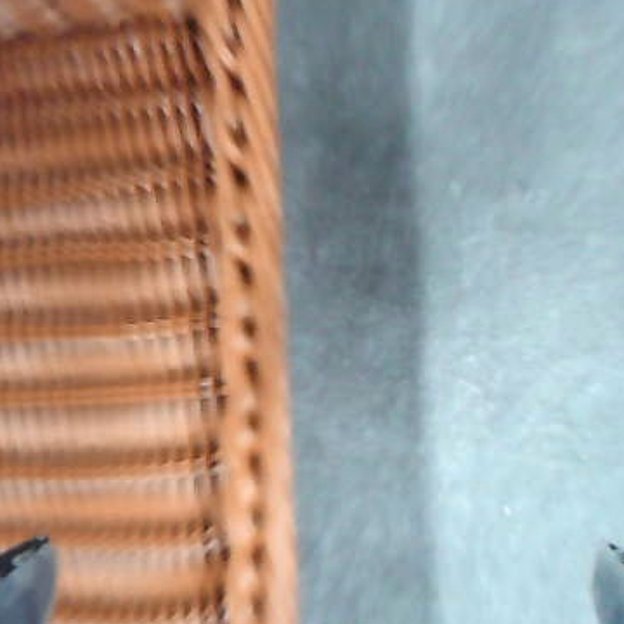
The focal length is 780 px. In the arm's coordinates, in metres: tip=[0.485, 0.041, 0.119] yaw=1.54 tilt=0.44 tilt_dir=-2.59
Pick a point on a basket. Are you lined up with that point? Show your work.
Basket: pixel (33, 307)
Going straight down, the gripper lands at: (419, 499)
Offset right in the image ≈ -0.119 m
Offset up in the image ≈ 0.055 m
Image right, in the arm's axes = (cos(yaw), sin(yaw)) = (cos(1.54), sin(1.54)) = (0.031, 1.000)
Image up, in the arm's axes = (-sin(yaw), cos(yaw)) = (-1.000, 0.031)
Move = offset right · image right + offset up · image up = -0.119 · (0.031, 1.000) + 0.055 · (-1.000, 0.031) = (-0.059, -0.117) m
Goal = tip + move = (0.485, 0.041) + (-0.059, -0.117) = (0.426, -0.076) m
Length of the move = √((-0.059)² + (-0.117)²) = 0.131 m
Lined up (within 0.02 m)? 0.131 ≥ 0.02, so no
